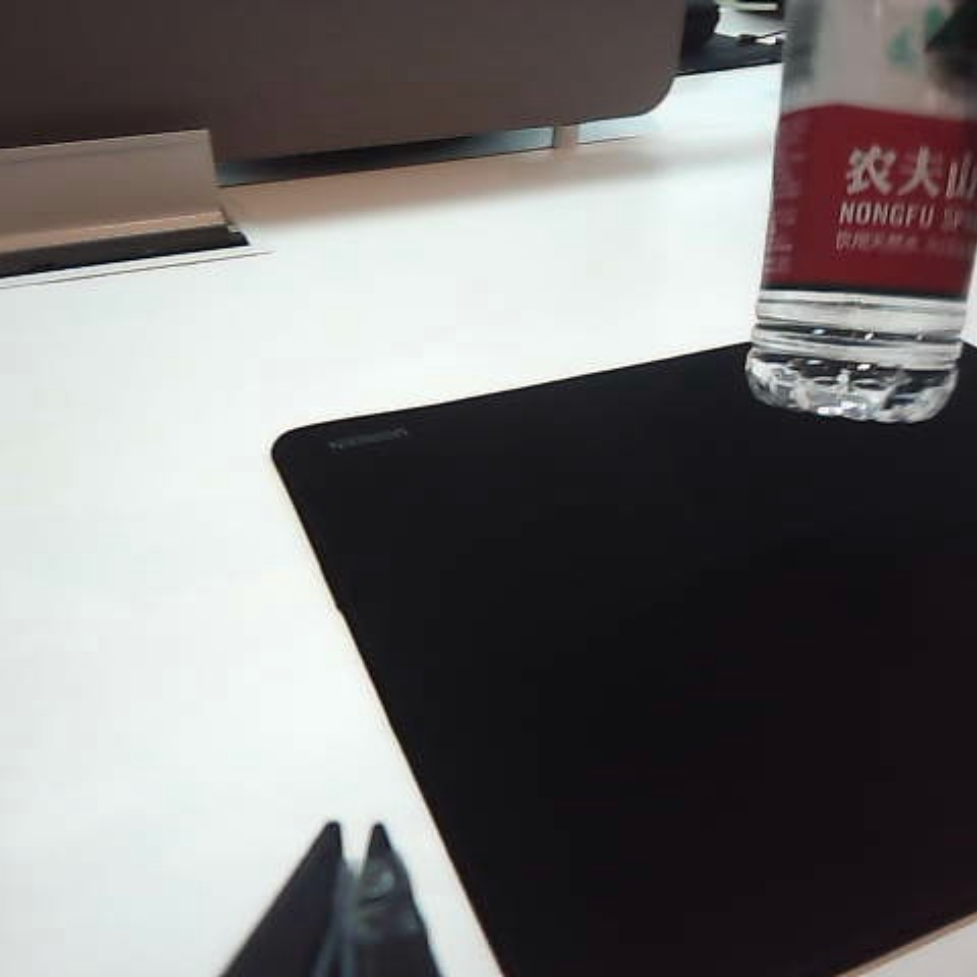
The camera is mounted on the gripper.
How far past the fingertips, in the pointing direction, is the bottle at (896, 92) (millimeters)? 215 millimeters from the fingertips.
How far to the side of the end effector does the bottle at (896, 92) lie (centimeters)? That's 13.3 centimeters to the right.
